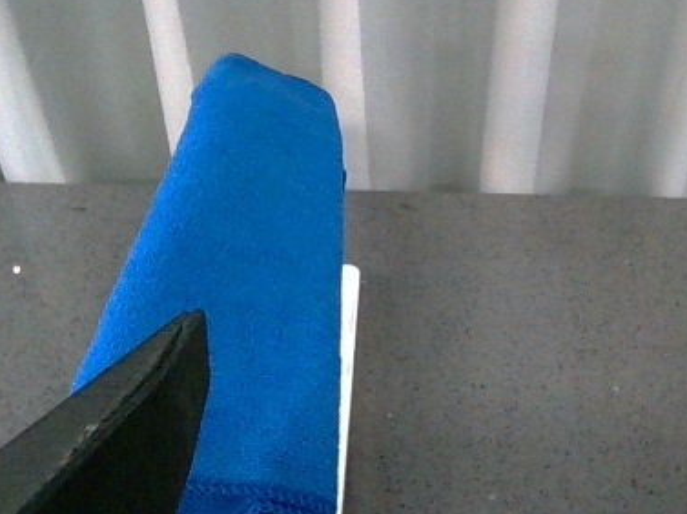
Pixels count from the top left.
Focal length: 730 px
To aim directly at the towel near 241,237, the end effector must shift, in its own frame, down.
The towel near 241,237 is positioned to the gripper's left.
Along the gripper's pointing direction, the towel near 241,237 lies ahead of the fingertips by 19.8 cm.
